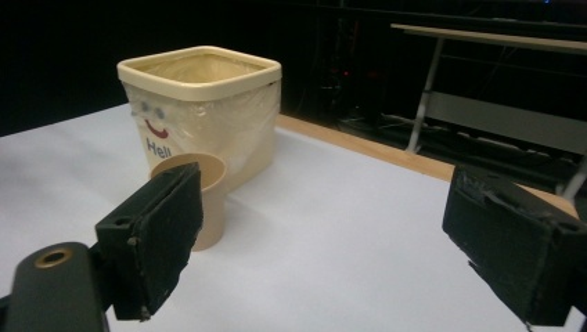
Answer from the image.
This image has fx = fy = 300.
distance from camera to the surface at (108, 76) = 66.0 cm
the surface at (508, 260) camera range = 7.0 cm
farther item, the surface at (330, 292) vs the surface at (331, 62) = the surface at (331, 62)
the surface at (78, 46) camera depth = 59.7 cm
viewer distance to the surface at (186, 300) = 25.9 cm
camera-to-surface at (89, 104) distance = 64.1 cm
